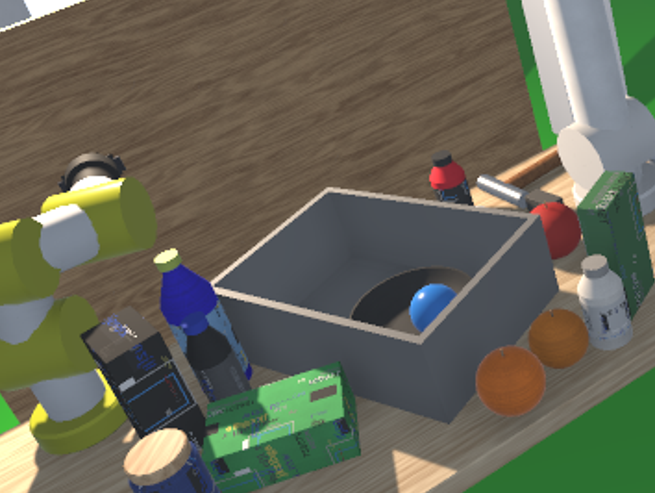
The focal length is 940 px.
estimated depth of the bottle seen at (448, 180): 141 centimeters.
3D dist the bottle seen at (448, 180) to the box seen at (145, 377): 53 centimeters.
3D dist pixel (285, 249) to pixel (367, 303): 16 centimeters.
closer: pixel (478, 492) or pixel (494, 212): Pixel (494, 212).
